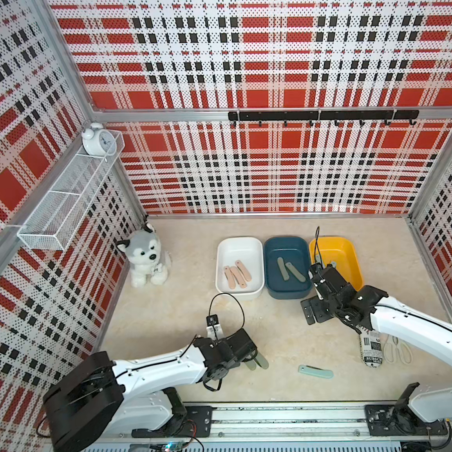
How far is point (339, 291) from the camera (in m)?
0.64
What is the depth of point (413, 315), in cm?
52.4
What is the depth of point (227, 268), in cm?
105.5
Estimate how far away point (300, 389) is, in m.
0.81
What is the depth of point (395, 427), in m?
0.73
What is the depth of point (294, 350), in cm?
87.5
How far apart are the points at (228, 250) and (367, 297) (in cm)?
59.8
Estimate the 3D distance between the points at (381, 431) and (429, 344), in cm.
39.3
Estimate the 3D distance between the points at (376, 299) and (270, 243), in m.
0.54
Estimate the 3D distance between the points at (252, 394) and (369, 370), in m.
0.34
